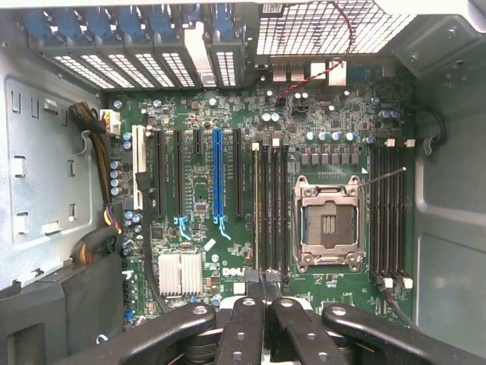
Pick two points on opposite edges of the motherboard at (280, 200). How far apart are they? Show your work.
Real size ~ 31.3 cm
Endpoints: (123, 206), (413, 196)
Size in the image = sqrt((413 - 123)**2 + (206 - 196)**2) = 290 px
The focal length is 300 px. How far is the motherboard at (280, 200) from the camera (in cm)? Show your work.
Distance from the camera = focal length * real size / size in the image = 300 * 31.3 / 290 = 32.4 cm
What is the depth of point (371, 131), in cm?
31.9
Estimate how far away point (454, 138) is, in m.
0.265
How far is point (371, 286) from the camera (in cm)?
32.6
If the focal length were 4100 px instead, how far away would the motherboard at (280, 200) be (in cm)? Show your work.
Distance from the camera = focal length * real size / size in the image = 4100 * 31.3 / 290 = 442.5 cm
